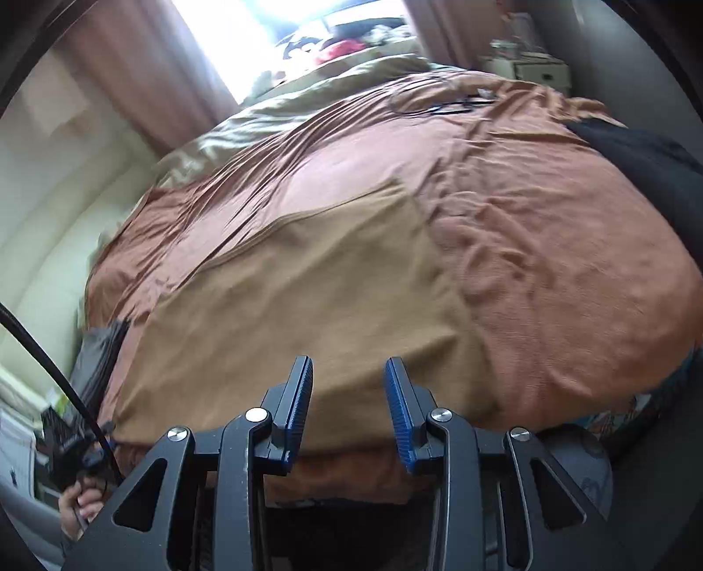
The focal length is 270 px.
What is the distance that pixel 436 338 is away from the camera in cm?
18.0

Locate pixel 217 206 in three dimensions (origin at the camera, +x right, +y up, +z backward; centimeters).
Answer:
(-41.3, 26.9, -76.0)

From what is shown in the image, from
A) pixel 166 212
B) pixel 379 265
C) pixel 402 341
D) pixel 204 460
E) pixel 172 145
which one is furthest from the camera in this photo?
pixel 172 145

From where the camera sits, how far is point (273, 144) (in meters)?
0.787

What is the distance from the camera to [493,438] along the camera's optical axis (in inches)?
2.71

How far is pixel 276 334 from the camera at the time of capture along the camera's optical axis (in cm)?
28.0

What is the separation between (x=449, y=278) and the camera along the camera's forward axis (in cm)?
21.5

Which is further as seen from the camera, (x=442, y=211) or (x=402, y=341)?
(x=442, y=211)

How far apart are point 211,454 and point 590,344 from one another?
0.636ft

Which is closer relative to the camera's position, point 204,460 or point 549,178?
point 204,460

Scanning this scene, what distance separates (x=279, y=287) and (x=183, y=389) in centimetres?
18.1

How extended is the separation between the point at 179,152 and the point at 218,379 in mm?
1356

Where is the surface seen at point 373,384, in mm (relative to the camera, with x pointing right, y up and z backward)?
(15, -61, -184)

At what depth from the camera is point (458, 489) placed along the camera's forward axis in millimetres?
50

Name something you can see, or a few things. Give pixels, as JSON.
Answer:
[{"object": "black cable", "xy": [444, 105]}]

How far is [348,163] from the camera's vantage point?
0.525 meters

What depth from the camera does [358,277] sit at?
274 millimetres

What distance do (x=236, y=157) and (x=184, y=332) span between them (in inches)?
32.37
